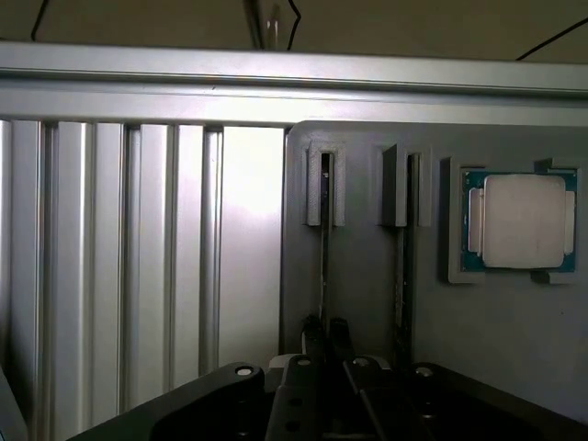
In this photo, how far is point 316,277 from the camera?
17.1 centimetres

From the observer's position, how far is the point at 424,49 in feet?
3.406

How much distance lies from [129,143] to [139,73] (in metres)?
0.034

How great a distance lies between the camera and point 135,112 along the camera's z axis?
174 millimetres

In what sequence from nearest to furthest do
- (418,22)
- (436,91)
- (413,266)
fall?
(413,266) < (436,91) < (418,22)

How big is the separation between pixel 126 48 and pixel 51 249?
0.344 feet

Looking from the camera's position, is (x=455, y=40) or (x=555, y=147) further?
(x=455, y=40)

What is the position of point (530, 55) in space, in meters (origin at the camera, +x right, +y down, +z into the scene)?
(0.690, -0.492, 1.040)

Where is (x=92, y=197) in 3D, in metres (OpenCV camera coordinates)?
(-0.099, -0.013, 0.176)

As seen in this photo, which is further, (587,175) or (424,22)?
(424,22)

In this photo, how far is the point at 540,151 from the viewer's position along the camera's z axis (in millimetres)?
171

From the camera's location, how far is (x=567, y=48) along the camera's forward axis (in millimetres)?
1038

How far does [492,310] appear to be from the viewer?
0.173 metres

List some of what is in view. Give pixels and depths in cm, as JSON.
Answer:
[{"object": "processor chip", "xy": [518, 220], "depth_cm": 15.9}, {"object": "ram", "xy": [323, 248], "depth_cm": 16.6}, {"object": "grey holder", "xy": [496, 339], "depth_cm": 17.3}]

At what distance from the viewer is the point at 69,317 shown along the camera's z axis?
0.576 ft

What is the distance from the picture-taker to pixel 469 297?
0.565 ft

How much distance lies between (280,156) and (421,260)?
3.29 inches

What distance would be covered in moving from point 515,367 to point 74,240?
0.223 metres
